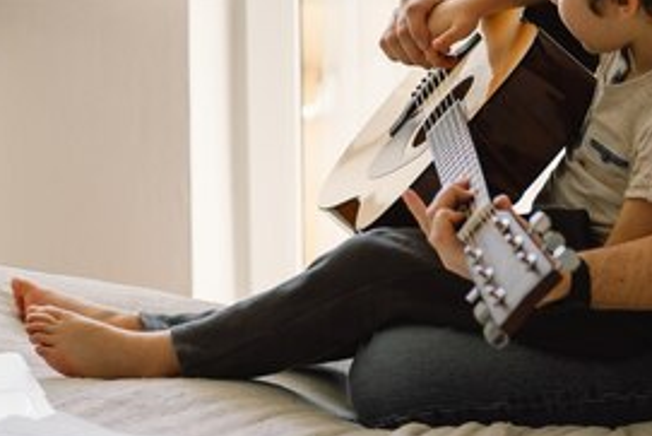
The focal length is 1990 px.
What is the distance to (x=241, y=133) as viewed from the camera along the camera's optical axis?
3.03 metres

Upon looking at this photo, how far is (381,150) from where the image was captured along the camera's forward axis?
7.52 ft

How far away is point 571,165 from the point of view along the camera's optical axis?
1.94 metres

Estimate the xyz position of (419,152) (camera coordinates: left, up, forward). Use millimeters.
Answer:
(-100, 69, 2119)

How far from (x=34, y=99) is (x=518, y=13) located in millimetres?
928

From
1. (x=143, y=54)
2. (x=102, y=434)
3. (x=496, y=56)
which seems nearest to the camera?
(x=102, y=434)

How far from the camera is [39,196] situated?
9.45 feet

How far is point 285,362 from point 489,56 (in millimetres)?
407

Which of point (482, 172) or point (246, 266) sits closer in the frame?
point (482, 172)

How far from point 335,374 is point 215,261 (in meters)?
0.98

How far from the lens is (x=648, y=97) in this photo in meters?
1.81

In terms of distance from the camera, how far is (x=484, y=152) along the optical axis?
2.00 m

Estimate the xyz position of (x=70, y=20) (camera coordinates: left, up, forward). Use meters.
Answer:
(0.36, 0.28, 2.81)

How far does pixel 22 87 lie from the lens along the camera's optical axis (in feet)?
9.30

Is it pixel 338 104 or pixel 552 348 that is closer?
pixel 552 348

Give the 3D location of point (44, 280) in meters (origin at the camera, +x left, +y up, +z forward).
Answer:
(0.30, -0.07, 2.16)

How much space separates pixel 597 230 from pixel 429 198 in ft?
0.76

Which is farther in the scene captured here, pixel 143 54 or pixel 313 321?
pixel 143 54

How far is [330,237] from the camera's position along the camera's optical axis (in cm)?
304

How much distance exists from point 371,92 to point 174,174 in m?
0.30

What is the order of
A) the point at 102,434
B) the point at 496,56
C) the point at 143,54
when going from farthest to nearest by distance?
the point at 143,54
the point at 496,56
the point at 102,434

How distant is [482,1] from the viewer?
2.13 m

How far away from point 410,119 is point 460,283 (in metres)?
0.39
